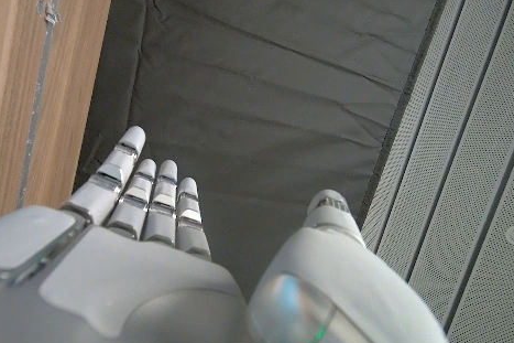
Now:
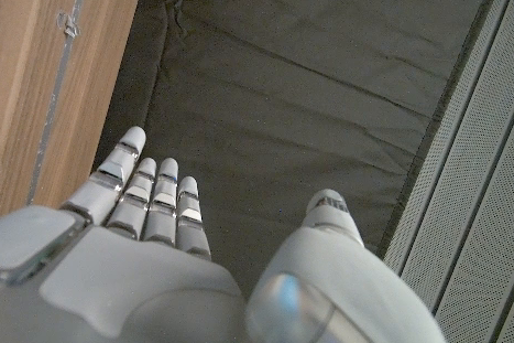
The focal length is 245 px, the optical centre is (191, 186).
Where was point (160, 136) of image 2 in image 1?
[145, 121]
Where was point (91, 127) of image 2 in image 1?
[76, 116]
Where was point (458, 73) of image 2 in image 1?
[426, 47]
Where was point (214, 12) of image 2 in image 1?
out of view
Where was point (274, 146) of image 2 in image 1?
[257, 126]
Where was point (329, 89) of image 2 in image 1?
[307, 68]
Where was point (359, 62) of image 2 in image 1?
[334, 39]
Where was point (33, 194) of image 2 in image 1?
[25, 184]
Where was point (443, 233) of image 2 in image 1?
[416, 200]
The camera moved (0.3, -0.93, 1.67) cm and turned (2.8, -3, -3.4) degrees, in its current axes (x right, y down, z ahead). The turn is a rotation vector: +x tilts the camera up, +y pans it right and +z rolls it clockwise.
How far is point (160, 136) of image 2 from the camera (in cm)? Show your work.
In image 1: (145, 121)
Lens distortion: small
With the camera's turn undone = (145, 121) rotated by (-2.8, 3, 3.4) degrees = (162, 132)
Disparity in y = 132 - 136 = -4 px, too small to triangulate
Depth by eye: about 59.9 cm
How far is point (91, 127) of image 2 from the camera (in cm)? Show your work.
In image 1: (76, 116)
Lens distortion: small, but non-square pixels can throw off triangulation
Depth by eye: about 48.4 cm
